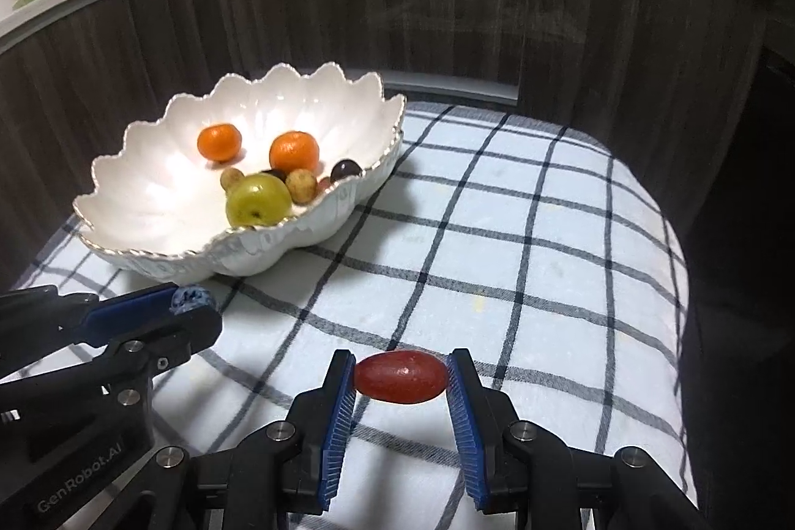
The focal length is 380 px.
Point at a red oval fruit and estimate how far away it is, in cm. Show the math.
Location: (396, 377)
Opposite edges: (400, 350), (400, 403)
Apparent size = 403 − 350 = 53 px
True size ≈ 1.6 cm
Depth = focal length × true size ÷ apparent size = 380 × 1.6 ÷ 53 = 11.5 cm
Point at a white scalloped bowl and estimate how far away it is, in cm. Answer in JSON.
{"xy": [152, 216], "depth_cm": 28.1}
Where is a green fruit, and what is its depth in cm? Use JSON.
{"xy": [257, 200], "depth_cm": 23.5}
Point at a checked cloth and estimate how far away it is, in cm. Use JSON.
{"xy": [509, 242], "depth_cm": 25.7}
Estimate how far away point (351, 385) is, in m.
0.108
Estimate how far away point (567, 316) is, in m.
0.209
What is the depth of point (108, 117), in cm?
71.7
